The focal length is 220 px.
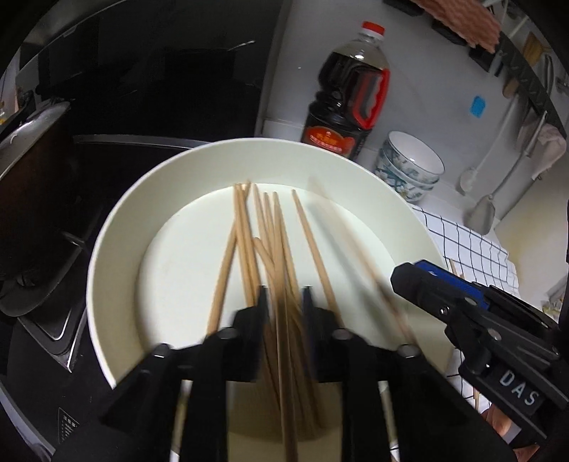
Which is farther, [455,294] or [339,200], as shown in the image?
[339,200]

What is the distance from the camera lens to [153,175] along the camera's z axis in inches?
6.22

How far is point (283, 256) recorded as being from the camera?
0.655 feet

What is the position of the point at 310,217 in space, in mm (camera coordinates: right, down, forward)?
(29, -23, 245)

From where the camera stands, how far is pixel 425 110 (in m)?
0.295

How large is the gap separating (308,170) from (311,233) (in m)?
0.077

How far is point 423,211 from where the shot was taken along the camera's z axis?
1.072 feet

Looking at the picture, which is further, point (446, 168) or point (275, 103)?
point (446, 168)

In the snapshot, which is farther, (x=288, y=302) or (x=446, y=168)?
(x=446, y=168)

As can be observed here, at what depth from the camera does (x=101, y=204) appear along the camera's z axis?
0.691 feet

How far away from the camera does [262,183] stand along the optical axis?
10.04 inches

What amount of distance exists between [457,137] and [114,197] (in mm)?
613

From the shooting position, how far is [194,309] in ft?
0.513

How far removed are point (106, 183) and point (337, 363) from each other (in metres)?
0.363

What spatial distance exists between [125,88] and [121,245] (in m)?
0.328

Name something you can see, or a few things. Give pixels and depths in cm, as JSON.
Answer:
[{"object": "round cream plate", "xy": [117, 227], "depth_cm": 12.9}]

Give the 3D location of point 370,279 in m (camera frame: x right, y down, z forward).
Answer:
(0.090, 0.044, 0.213)

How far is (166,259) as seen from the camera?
0.571 ft
